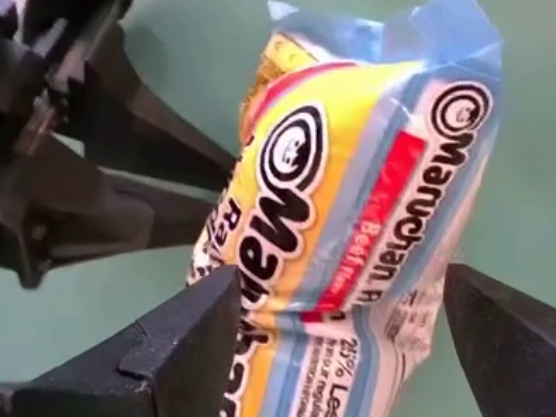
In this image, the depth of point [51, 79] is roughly 18.8cm.
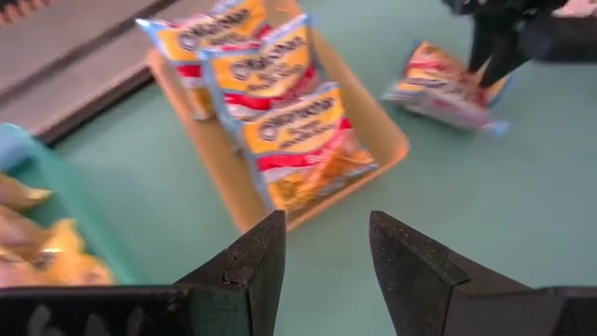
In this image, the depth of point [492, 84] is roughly 35.0cm.
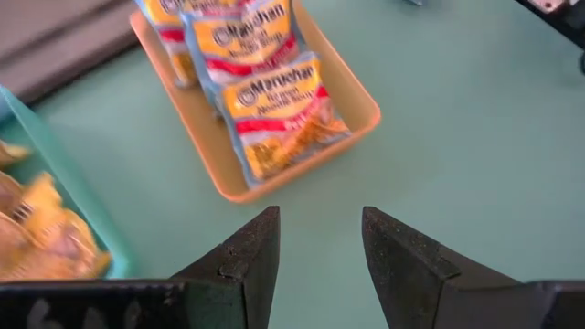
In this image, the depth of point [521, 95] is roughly 40.5cm.
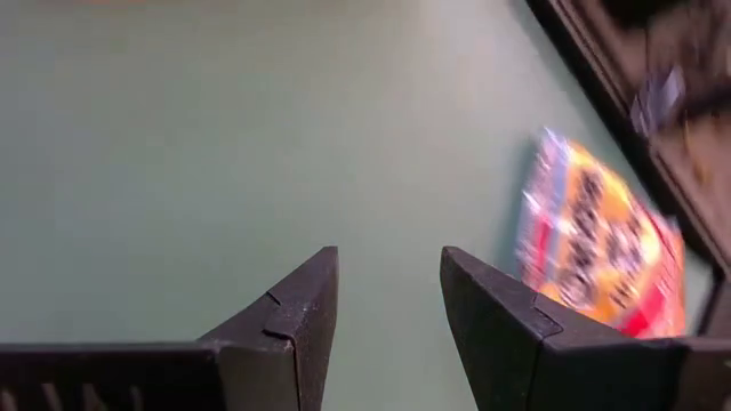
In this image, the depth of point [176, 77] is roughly 16.2cm.
